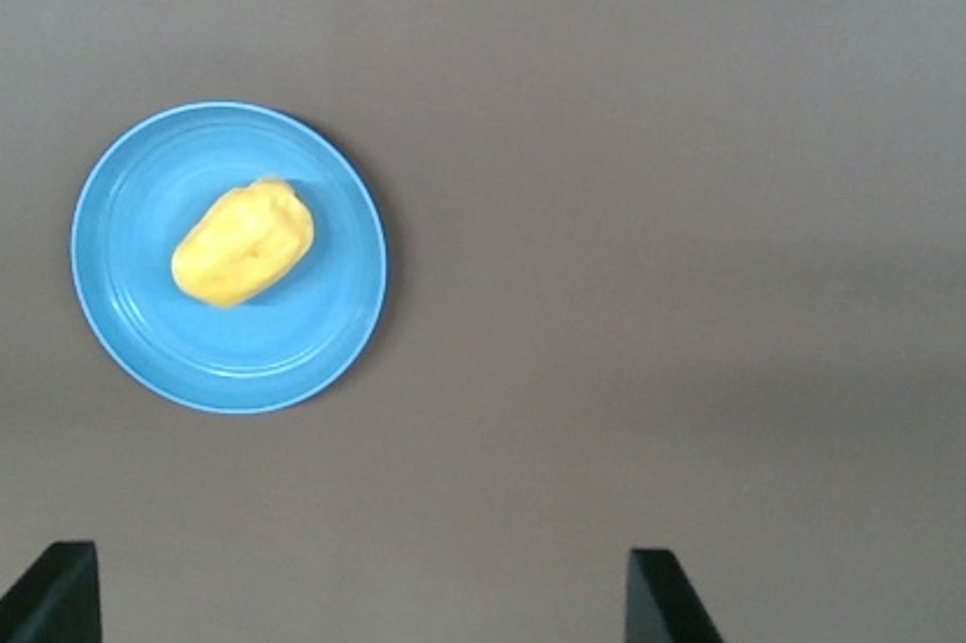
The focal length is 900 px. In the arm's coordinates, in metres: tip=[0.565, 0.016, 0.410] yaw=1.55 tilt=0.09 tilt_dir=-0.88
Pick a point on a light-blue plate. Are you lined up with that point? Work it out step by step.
Light-blue plate: at (263, 356)
Spot straight below the gripper: (449, 220)
Error right in the picture ≈ -0.122 m
Error up in the picture ≈ -0.088 m
Picture right, in the arm's axes = (cos(yaw), sin(yaw)) = (cos(1.55), sin(1.55)) = (0.021, 1.000)
Picture up, in the arm's axes = (-sin(yaw), cos(yaw)) = (-1.000, 0.021)
Move = error right * picture right + error up * picture up = -0.122 * (0.021, 1.000) + (-0.088) * (-1.000, 0.021) = (0.085, -0.124) m
Goal = tip + move = (0.565, 0.016) + (0.085, -0.124) = (0.650, -0.108) m
Distance to move = sqrt(0.085^2 + (-0.124)^2) = 0.150 m
Lined up (within 0.02 m)? 0.150 >= 0.02, so no
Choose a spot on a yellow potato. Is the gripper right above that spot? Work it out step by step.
Yellow potato: at (251, 235)
Spot straight below the gripper: (449, 220)
Error right in the picture ≈ -0.113 m
Error up in the picture ≈ 0.001 m
Picture right, in the arm's axes = (cos(yaw), sin(yaw)) = (cos(1.55), sin(1.55)) = (0.021, 1.000)
Picture up, in the arm's axes = (-sin(yaw), cos(yaw)) = (-1.000, 0.021)
Move = error right * picture right + error up * picture up = -0.113 * (0.021, 1.000) + 0.001 * (-1.000, 0.021) = (-0.003, -0.113) m
Goal = tip + move = (0.565, 0.016) + (-0.003, -0.113) = (0.562, -0.097) m
Distance to move = sqrt((-0.003)^2 + (-0.113)^2) = 0.113 m
Lined up (within 0.02 m)? 0.113 >= 0.02, so no
